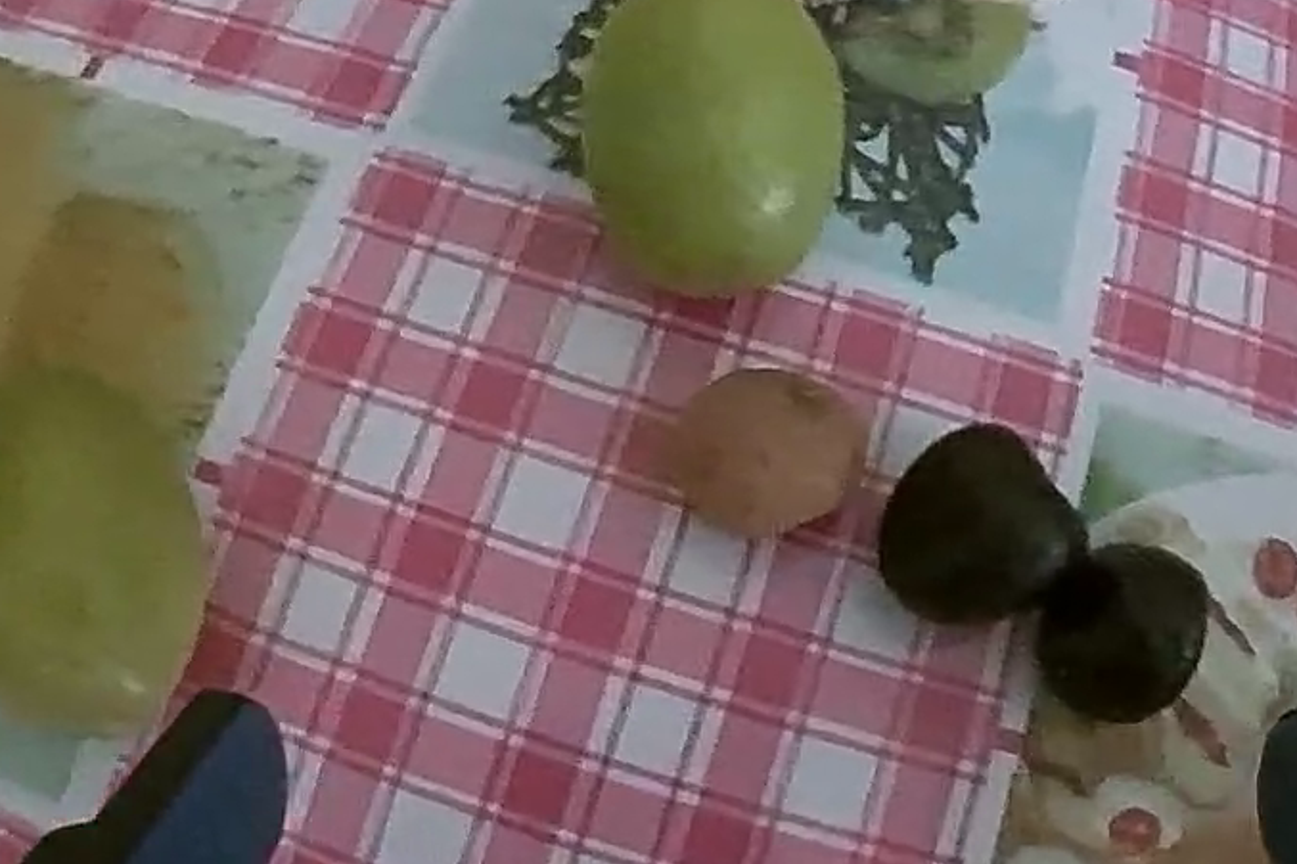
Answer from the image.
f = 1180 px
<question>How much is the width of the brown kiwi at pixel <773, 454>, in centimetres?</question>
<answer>2.8cm</answer>
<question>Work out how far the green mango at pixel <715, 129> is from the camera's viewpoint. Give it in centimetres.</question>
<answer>15.8cm</answer>
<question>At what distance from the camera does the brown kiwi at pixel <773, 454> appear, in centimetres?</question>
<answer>15.6cm</answer>
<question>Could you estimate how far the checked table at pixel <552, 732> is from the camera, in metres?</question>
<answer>0.159m</answer>
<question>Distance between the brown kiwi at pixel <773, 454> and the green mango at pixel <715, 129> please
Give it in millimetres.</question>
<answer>45mm</answer>
